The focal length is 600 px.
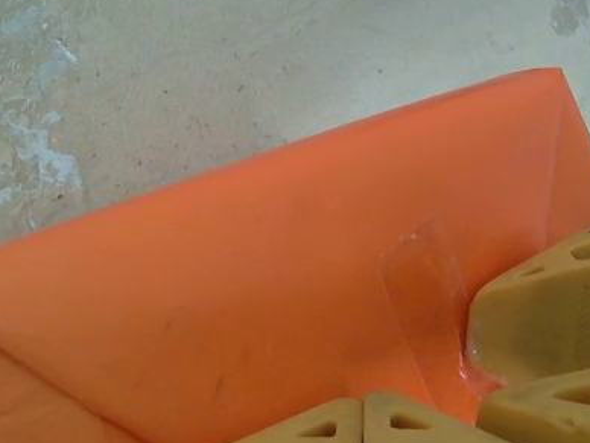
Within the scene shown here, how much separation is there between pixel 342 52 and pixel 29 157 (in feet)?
0.519

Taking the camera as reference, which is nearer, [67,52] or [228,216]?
[228,216]

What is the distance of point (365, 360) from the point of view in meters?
0.100

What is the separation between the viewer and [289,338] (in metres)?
0.094

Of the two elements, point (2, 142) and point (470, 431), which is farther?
point (2, 142)

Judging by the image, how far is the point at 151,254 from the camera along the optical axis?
3.35 inches

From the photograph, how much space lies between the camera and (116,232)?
3.31 inches

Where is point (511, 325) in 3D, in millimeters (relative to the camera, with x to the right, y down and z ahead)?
(42, 20, 112)

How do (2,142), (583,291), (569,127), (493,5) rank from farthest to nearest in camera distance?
(493,5), (2,142), (569,127), (583,291)

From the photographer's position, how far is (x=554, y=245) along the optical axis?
122 millimetres

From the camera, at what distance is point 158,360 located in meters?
0.084

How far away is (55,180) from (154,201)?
0.502 ft

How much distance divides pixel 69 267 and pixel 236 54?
20.6 cm

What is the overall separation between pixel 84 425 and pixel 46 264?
21mm

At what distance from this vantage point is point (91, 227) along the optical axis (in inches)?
3.29

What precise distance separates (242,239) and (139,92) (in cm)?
17.2

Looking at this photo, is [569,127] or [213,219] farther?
[569,127]

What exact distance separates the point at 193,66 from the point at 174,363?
7.70 inches

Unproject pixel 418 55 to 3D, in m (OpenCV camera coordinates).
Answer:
(0.071, -0.095, 0.333)

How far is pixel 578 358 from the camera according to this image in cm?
11.1

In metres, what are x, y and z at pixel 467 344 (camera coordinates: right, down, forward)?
(0.034, 0.024, 0.115)

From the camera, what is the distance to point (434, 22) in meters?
0.343

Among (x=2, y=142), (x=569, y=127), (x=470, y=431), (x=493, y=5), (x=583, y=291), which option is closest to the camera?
(x=470, y=431)
